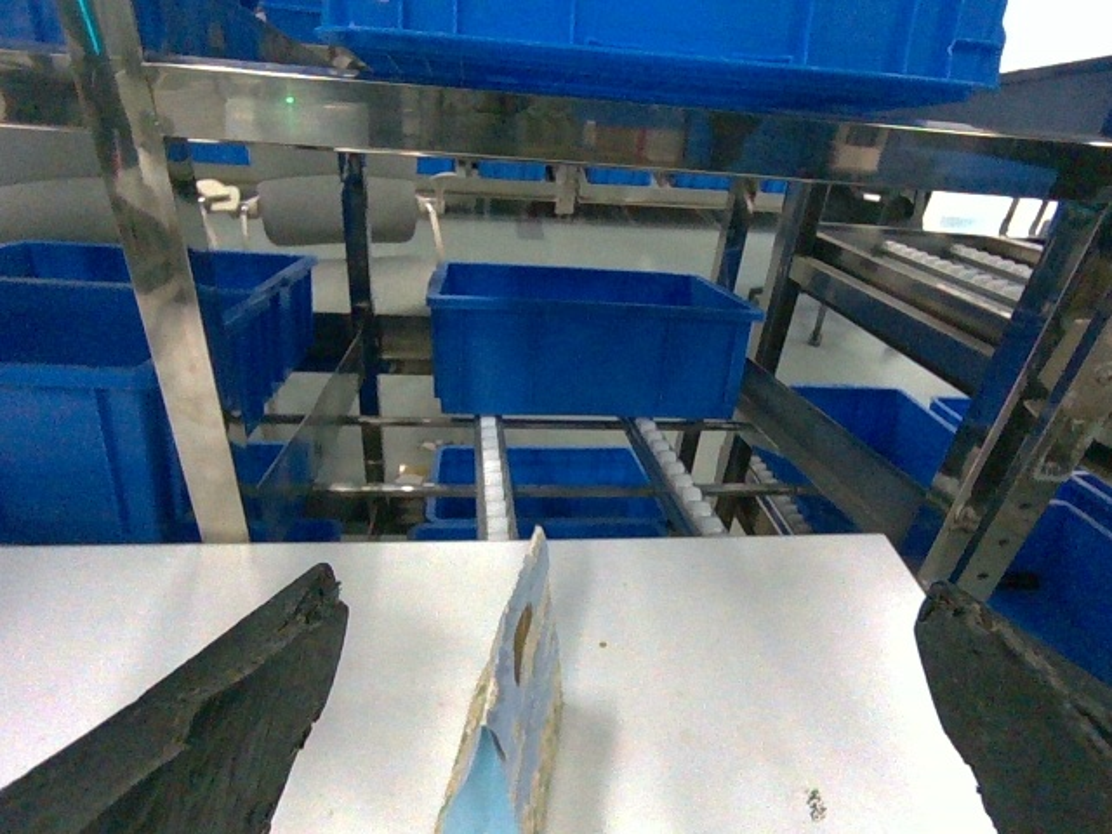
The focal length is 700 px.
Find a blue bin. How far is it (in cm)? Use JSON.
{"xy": [530, 339], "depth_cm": 96.9}
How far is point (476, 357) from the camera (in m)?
0.97
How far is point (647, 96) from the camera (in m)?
0.45
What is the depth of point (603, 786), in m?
0.41
